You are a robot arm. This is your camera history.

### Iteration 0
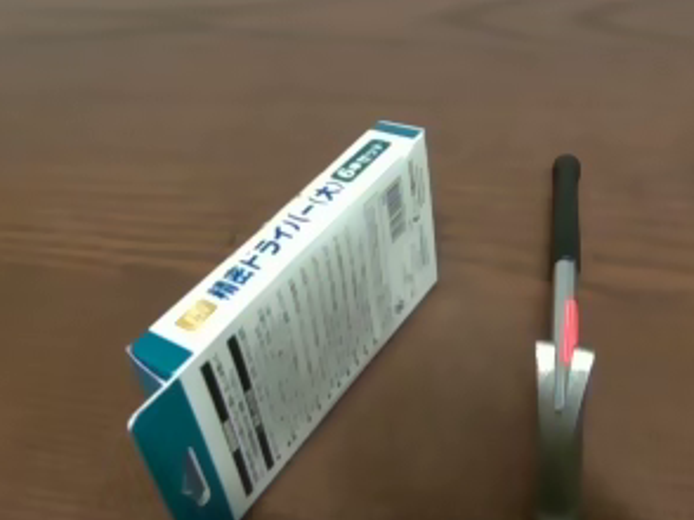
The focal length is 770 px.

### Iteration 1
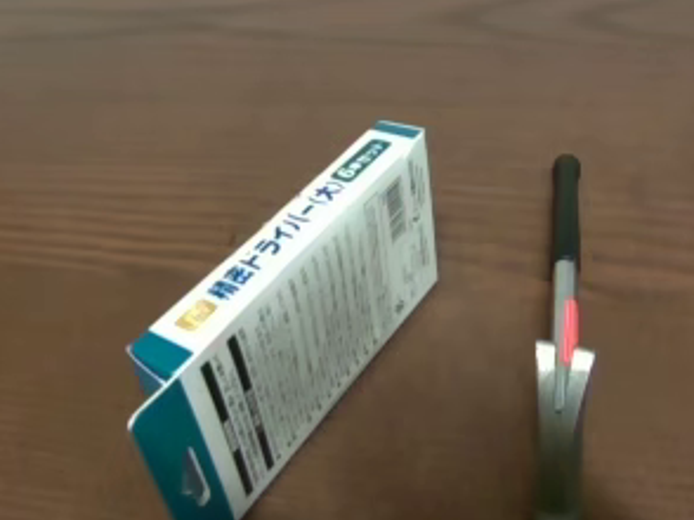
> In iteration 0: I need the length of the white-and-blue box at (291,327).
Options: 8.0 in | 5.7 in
5.7 in
